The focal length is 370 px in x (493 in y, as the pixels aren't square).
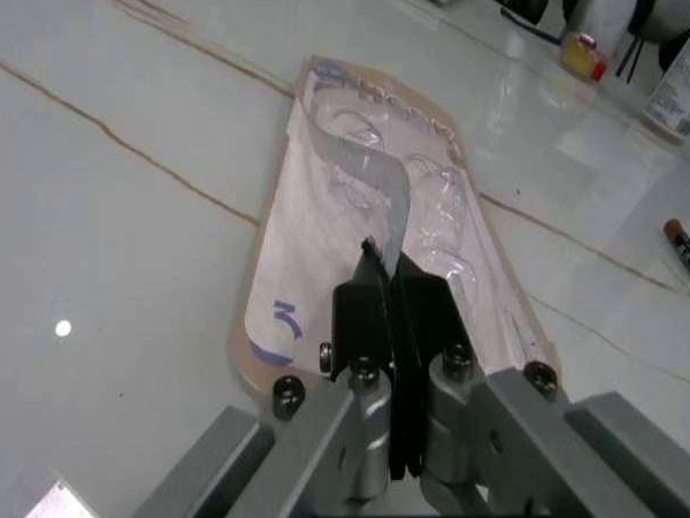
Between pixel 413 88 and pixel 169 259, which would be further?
pixel 413 88

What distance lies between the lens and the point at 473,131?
0.262m

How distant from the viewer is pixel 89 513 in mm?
79

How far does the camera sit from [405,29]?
0.353m

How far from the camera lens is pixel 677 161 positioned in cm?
39.8

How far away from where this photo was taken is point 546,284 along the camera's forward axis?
18.1 cm

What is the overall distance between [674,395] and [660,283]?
8.0 centimetres

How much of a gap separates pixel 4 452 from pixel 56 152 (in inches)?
3.42

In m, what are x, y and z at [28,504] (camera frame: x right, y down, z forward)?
(-0.067, 0.039, 0.077)

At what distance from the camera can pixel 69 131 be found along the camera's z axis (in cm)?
14.2

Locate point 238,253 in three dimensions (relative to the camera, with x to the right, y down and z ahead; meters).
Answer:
(-0.038, -0.001, 0.134)

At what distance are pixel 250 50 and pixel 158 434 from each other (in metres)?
0.187

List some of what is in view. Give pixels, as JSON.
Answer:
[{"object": "clear plastic tray", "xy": [358, 219]}]

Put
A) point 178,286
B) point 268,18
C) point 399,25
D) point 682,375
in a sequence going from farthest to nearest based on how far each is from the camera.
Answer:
point 399,25 > point 268,18 > point 682,375 > point 178,286

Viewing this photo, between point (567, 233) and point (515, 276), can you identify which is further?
point (567, 233)

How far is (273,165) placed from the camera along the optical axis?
0.168 metres

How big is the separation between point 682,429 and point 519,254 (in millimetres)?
84

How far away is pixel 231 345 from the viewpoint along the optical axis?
11.4cm
